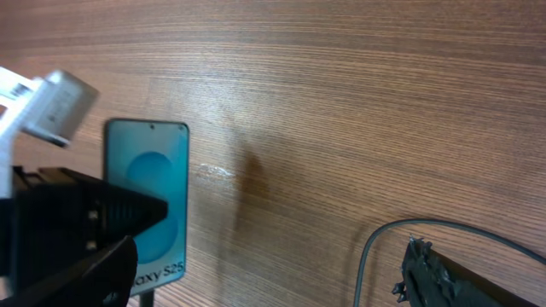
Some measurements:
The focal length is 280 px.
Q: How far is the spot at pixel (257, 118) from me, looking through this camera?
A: Relative to the camera, the spot at pixel (257, 118) sits at a depth of 28.7 centimetres.
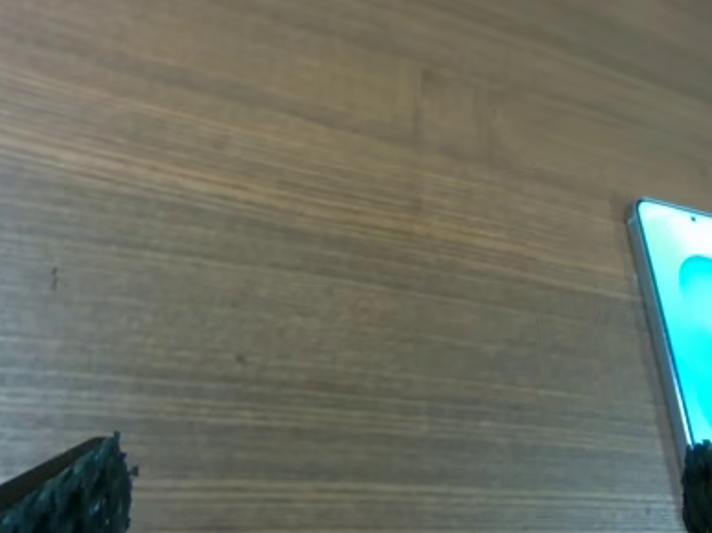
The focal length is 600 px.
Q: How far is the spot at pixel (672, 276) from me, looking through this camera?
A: Relative to the camera, the spot at pixel (672, 276) sits at a depth of 24.7 centimetres.
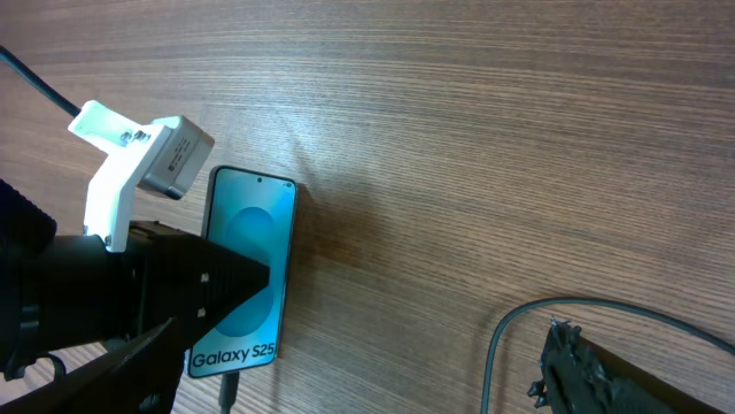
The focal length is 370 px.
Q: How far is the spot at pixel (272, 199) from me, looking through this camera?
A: Relative to the camera, the spot at pixel (272, 199) sits at a depth of 27.4 centimetres.
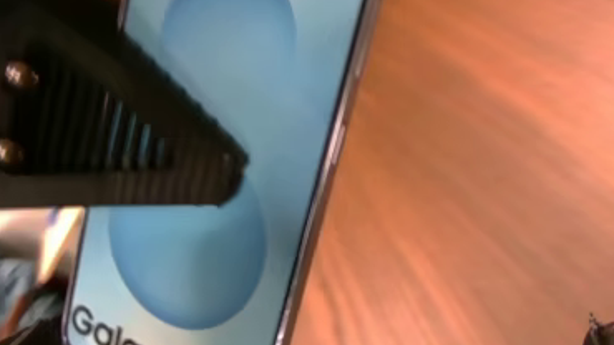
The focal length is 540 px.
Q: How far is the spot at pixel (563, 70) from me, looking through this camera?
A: Relative to the camera, the spot at pixel (563, 70) sits at a depth of 38.2 centimetres.
